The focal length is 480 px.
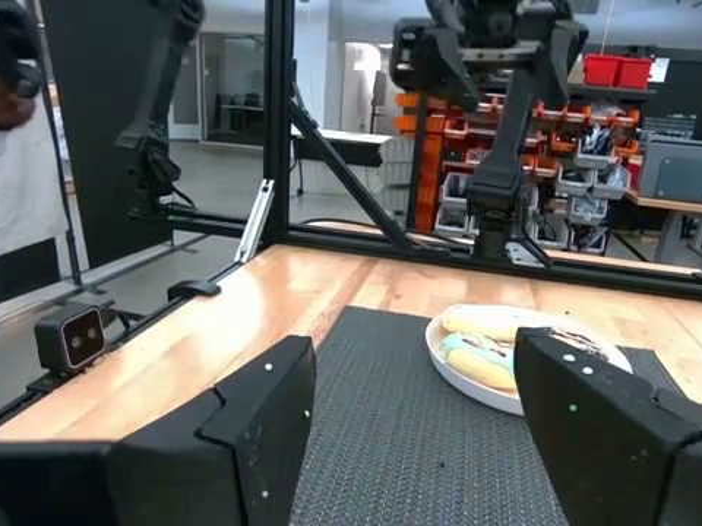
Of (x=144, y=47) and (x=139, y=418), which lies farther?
(x=144, y=47)

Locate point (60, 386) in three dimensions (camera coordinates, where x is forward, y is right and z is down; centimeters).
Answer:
(40.0, -24.0, 10.2)

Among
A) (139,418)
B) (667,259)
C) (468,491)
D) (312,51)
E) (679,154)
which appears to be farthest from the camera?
(312,51)

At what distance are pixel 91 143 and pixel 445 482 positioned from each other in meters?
2.583

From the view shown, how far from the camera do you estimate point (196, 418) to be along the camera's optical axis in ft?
0.213

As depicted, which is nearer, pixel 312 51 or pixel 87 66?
pixel 87 66

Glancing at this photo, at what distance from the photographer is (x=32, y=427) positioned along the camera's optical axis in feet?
1.160

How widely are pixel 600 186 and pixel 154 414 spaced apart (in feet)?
7.461

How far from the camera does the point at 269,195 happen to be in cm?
76.9

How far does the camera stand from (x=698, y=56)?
132.37 inches

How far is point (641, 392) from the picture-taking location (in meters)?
0.071

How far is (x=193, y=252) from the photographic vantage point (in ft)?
10.311

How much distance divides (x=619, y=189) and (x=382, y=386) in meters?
2.139

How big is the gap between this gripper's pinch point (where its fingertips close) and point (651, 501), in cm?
5.5

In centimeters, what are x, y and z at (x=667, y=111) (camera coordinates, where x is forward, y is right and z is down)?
(348.9, 239.1, -114.3)

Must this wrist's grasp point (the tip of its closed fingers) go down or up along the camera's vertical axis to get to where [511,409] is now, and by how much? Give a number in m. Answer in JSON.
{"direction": "down", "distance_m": 0.104}

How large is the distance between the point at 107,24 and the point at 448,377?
268.7cm

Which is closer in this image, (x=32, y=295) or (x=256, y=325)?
(x=256, y=325)

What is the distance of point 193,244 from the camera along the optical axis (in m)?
3.255

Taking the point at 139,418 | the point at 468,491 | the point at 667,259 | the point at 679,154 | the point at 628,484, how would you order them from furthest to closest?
1. the point at 667,259
2. the point at 679,154
3. the point at 139,418
4. the point at 468,491
5. the point at 628,484

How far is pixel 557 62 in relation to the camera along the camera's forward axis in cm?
41.3

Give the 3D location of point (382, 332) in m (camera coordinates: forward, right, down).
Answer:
(0.526, 0.035, 0.077)

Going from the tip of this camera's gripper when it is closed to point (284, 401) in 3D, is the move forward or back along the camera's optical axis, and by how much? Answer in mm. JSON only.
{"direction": "back", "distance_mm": 30}

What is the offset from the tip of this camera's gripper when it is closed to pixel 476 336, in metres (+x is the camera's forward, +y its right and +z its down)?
(0.356, 0.108, 0.053)

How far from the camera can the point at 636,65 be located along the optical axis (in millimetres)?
2175

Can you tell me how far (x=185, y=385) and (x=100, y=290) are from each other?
2452mm

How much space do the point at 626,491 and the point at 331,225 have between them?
2.684 feet
